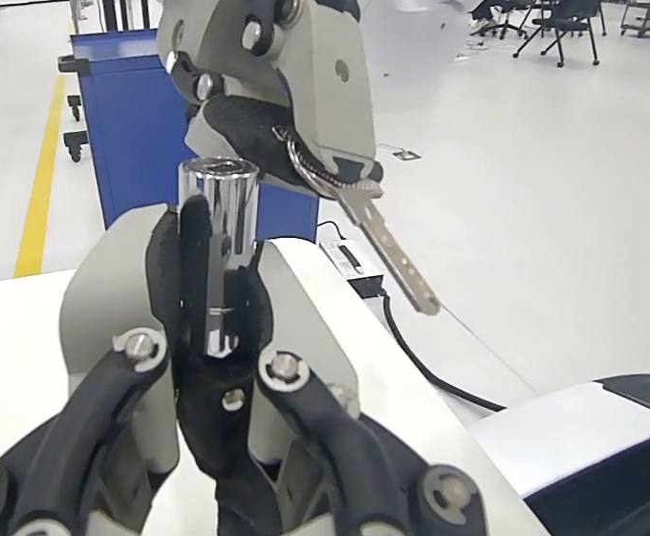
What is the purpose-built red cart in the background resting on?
The cart is blue; it rests on wheels.

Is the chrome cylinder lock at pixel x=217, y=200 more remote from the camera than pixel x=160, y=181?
no

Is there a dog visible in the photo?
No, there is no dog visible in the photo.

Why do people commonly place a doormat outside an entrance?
People place a doormat outside an entrance so that visitors can wipe dirt from their shoes before entering.

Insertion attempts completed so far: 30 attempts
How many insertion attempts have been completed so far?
30 attempts

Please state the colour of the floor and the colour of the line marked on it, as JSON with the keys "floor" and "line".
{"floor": "white", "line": "yellow"}

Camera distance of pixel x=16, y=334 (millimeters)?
472mm

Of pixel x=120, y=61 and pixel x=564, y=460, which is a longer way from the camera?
pixel x=120, y=61

